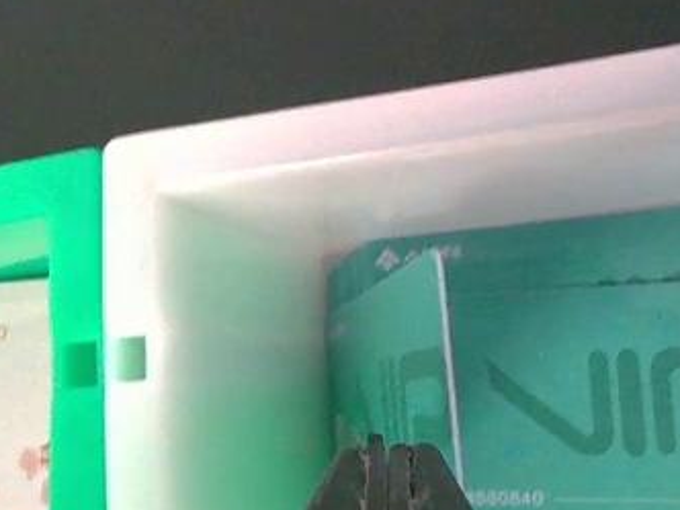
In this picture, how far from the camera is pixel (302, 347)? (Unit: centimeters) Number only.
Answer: 17.0
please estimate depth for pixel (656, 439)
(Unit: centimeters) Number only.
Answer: 15.4
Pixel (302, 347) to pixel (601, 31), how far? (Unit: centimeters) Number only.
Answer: 10.0
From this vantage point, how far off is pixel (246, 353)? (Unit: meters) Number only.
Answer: 0.144
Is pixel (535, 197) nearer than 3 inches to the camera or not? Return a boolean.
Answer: False
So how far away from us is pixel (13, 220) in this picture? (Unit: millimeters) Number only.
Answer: 134
